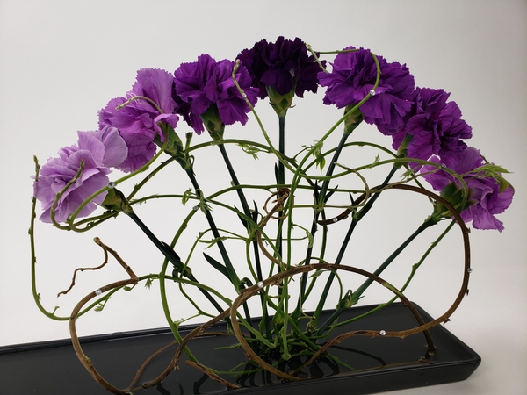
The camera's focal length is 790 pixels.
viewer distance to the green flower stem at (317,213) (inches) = 22.1
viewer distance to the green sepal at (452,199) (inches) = 22.2
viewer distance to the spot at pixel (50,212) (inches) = 19.1
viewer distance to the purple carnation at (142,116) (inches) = 19.8
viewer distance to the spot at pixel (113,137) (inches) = 19.6
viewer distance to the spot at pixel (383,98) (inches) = 20.3
